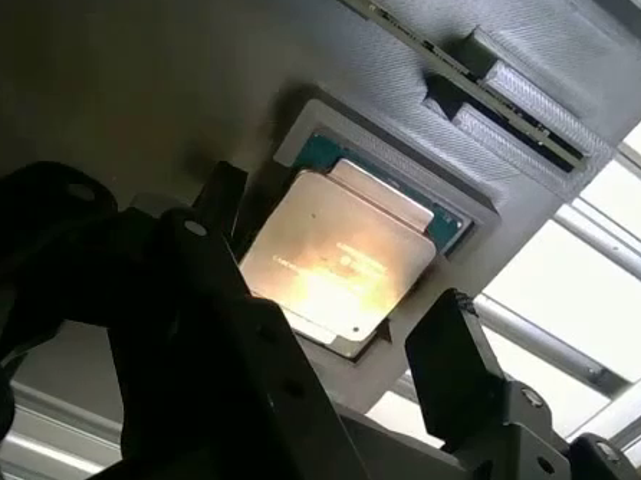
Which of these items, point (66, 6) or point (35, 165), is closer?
point (35, 165)

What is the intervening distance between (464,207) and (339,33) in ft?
0.17

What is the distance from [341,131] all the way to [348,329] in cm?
5.5

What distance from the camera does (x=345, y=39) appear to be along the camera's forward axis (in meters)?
0.13

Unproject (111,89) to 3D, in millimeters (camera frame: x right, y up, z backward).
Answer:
(-50, 36, -138)

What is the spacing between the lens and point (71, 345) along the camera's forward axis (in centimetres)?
17.5

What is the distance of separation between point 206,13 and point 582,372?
0.17 meters

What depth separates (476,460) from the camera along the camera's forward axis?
0.10 m

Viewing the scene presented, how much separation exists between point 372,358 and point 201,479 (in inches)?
4.31

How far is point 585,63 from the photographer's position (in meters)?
0.14

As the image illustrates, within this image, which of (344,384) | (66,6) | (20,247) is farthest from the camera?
(344,384)

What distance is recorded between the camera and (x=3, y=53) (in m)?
0.13

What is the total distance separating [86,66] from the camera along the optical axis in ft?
0.45

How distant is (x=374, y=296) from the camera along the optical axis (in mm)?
150

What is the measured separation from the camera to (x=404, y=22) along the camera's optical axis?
13.2 centimetres

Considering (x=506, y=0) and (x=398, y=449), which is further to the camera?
(x=506, y=0)

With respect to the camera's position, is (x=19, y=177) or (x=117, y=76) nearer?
(x=19, y=177)

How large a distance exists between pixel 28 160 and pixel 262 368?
4.07 inches

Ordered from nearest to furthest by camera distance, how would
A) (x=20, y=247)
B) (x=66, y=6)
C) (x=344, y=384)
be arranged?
(x=20, y=247) < (x=66, y=6) < (x=344, y=384)

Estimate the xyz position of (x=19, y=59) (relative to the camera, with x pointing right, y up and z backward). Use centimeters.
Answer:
(-7.1, 4.2, -13.4)

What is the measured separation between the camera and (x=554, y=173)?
126 millimetres

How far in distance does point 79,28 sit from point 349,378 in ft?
0.40

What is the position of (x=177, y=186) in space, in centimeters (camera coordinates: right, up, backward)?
(-3.8, 1.4, -15.0)
